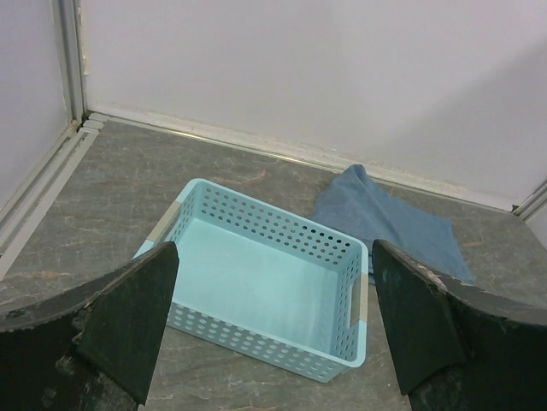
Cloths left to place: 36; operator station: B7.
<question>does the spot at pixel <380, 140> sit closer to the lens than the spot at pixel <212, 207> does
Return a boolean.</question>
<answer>False</answer>
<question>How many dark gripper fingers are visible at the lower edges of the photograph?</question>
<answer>Two gripper fingers are visible.</answer>
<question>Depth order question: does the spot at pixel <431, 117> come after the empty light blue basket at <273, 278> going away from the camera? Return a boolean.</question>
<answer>True</answer>
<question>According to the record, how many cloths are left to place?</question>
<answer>There are 36 cloths left to place.</answer>
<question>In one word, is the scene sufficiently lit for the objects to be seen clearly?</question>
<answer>Yes</answer>
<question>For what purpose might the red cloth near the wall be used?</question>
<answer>The cloth is blue, not red.</answer>
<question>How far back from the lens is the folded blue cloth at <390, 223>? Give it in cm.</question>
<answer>66.6</answer>
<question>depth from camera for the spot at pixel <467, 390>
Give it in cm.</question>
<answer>7.5</answer>
